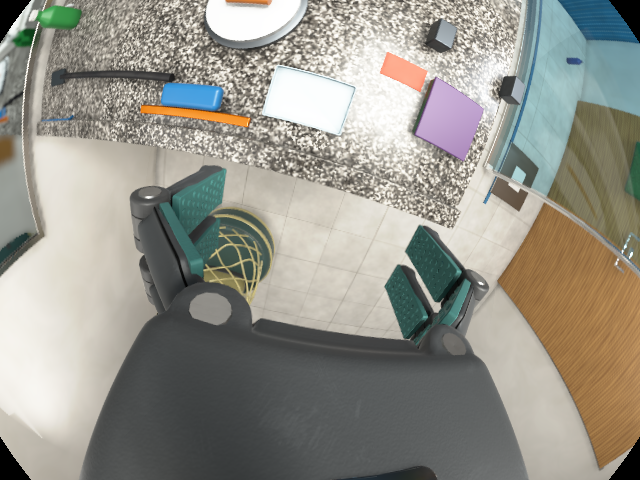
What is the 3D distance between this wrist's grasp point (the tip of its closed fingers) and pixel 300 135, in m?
0.329

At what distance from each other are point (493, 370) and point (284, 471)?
8.419ft

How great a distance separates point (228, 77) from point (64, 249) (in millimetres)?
1044

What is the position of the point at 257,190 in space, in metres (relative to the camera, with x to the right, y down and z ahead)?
(-0.381, -0.302, 1.322)

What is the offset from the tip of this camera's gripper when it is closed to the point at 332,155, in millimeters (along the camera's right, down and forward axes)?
(26, -160, 285)

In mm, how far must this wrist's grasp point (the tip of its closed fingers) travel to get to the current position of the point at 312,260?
1470

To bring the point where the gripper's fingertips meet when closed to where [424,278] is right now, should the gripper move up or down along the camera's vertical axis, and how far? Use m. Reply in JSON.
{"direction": "down", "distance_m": 0.023}

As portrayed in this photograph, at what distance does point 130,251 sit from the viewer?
3.675ft

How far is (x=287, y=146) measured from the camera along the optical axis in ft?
1.322

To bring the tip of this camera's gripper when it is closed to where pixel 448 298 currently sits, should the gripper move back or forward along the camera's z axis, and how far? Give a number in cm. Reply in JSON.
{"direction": "back", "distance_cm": 3.7}

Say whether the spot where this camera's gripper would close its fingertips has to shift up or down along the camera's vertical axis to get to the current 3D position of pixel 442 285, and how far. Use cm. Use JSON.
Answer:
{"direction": "down", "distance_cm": 2.4}

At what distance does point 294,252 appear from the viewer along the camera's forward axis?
1554 mm

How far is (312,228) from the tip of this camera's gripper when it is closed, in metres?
1.336

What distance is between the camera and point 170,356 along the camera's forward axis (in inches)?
0.97

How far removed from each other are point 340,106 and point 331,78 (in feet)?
0.185

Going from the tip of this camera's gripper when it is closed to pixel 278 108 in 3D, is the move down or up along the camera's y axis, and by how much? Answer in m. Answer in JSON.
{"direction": "up", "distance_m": 0.238}

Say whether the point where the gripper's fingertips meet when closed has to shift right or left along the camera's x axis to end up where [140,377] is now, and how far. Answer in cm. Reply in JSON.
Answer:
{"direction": "left", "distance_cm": 2.2}

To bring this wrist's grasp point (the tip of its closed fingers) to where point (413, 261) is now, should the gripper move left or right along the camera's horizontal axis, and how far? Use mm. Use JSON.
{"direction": "right", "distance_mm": 57}

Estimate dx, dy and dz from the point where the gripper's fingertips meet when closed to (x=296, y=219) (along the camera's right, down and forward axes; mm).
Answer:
(-147, -127, 1298)

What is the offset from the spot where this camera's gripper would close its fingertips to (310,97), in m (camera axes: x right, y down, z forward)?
(-0.015, -0.255, 0.225)
